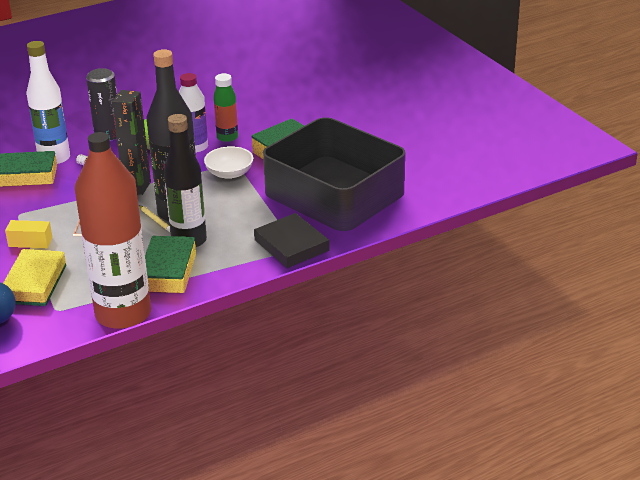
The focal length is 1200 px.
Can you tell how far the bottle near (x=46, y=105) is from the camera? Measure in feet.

7.1 feet.

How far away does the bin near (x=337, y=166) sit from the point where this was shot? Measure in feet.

7.3 feet.

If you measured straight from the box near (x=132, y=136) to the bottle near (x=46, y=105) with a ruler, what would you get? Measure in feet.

0.7 feet.

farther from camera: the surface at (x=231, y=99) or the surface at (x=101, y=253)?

The surface at (x=231, y=99).

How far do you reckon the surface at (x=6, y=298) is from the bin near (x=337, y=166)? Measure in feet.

2.2 feet.

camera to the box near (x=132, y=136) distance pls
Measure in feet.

6.8 feet.

